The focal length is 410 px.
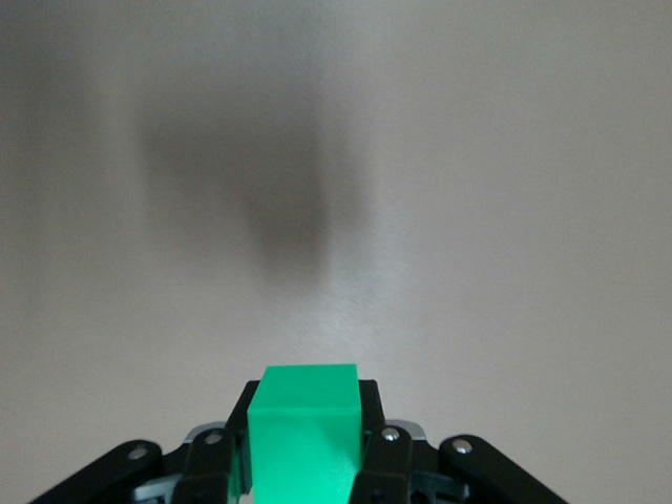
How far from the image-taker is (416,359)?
0.931 ft

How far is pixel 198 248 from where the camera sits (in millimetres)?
265

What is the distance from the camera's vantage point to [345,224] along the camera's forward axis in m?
0.269

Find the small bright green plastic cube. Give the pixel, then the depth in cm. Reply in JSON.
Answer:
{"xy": [305, 428], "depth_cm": 12.2}

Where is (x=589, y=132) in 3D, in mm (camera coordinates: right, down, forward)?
(169, -81, 270)

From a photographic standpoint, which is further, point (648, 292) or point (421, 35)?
point (648, 292)

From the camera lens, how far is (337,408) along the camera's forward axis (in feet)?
0.405

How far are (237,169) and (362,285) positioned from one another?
0.111 meters

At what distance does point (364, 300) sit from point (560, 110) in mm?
181

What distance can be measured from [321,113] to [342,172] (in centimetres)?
3.9

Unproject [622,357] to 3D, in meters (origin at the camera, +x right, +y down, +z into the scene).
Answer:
(0.207, 0.076, 0.293)

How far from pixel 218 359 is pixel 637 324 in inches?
11.76

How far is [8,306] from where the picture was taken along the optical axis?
0.262 meters

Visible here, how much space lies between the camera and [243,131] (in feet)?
0.844

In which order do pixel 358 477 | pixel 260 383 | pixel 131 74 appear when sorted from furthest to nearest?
pixel 131 74, pixel 260 383, pixel 358 477

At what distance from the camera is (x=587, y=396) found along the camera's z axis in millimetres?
296

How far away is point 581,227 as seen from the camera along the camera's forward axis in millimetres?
279

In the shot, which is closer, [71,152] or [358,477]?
[358,477]
